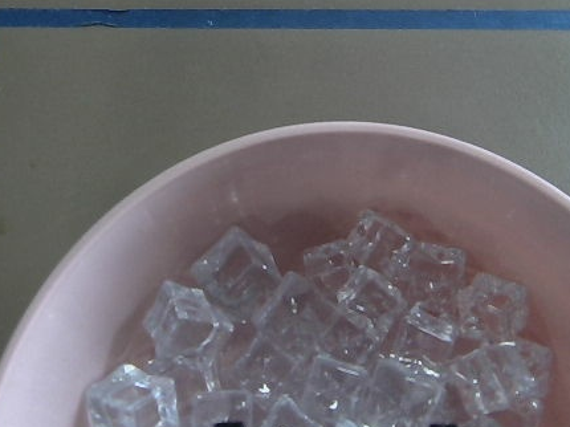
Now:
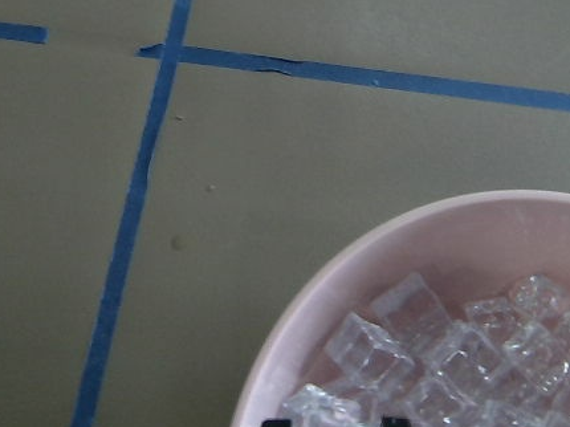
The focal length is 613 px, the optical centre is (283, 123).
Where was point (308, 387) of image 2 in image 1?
[124, 368]
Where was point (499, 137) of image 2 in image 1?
[345, 66]
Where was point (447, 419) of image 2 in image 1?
[271, 382]
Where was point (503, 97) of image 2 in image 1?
[347, 23]
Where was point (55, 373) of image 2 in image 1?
out of view
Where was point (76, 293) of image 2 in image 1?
out of view
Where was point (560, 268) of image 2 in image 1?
[386, 201]
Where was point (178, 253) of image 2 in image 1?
[3, 238]
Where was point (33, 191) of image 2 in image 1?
out of view
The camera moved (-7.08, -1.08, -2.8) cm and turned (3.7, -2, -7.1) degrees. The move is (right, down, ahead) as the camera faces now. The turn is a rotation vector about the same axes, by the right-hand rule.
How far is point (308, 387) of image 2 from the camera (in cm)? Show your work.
Same point in image 1: (124, 368)
Lens distortion: small
Without the rotation = (124, 368) rotated by (-3.7, 2, 7.1) degrees = (111, 392)
Shift in x = 111 - 308 = -197 px
Pixels from centre = 111 - 283 = -172 px
Depth = (focal length × move right - pixels from centre × move ahead) / shift = (613 × (-7.08) - (-172) × (-2.8)) / (-197) = (-4340.04 - 481.6) / (-197) = -4821.64 / (-197) = 24.5 cm
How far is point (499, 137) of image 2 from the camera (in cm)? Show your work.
Same point in image 1: (345, 66)
Lens distortion: small
Without the rotation = (345, 66) rotated by (-3.7, 2, 7.1) degrees = (371, 115)
Shift in x = 371 - 499 = -128 px
Pixels from centre = 371 - 283 = 88 px
Depth = (focal length × move right - pixels from centre × move ahead) / shift = (613 × (-7.08) - 88 × (-2.8)) / (-128) = (-4340.04 - (-246.4)) / (-128) = -4093.64 / (-128) = 32.0 cm
